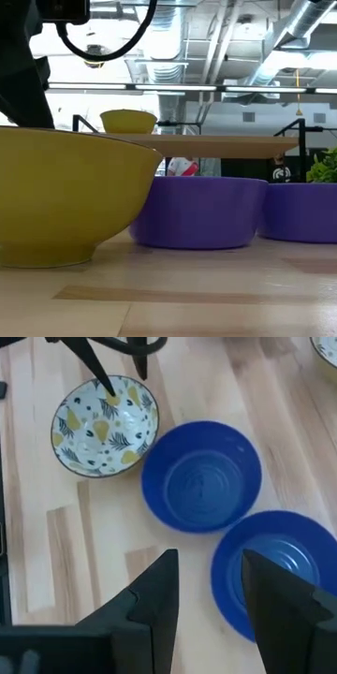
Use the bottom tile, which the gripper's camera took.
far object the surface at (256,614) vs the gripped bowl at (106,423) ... The gripped bowl at (106,423)
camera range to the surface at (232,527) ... 28.4 centimeters
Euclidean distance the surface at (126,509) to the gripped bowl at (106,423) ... 10.9 centimeters
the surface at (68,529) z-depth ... 35.7 centimeters
